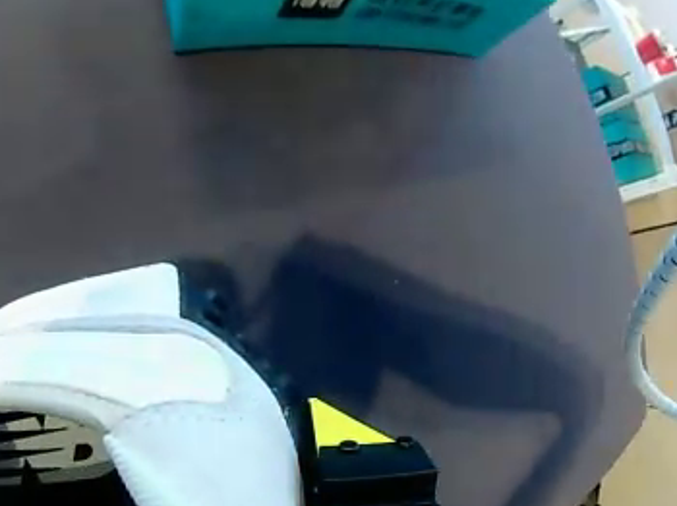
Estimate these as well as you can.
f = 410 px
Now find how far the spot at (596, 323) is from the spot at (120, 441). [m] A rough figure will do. 0.60 m
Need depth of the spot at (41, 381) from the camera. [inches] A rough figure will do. 3 in
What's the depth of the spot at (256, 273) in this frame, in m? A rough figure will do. 0.29 m
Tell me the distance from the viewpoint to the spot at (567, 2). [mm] 1200 mm
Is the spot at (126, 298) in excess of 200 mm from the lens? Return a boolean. false
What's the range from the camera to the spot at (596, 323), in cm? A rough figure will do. 50 cm
